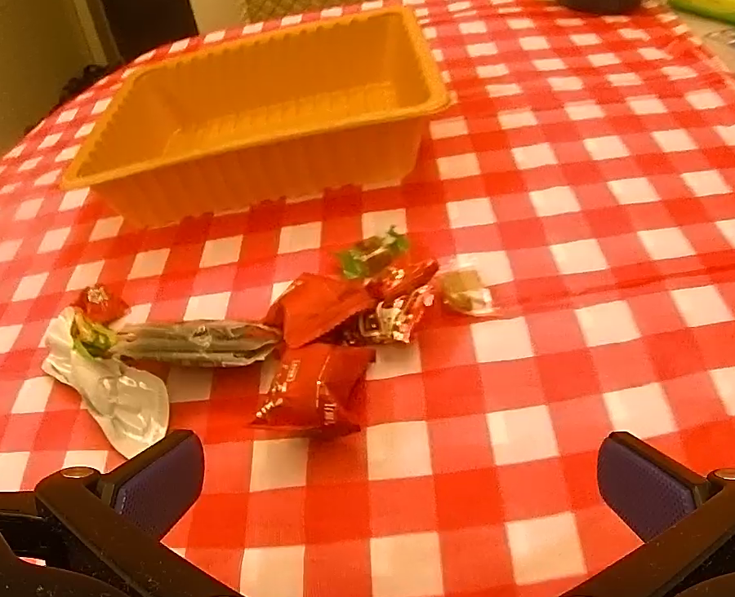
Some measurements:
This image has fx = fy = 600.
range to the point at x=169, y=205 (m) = 0.422
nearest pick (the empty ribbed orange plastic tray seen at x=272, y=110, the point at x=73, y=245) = point at x=73, y=245
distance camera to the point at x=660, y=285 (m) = 0.305
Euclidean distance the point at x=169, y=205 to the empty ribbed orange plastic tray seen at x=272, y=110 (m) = 0.170
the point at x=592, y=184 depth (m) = 0.382
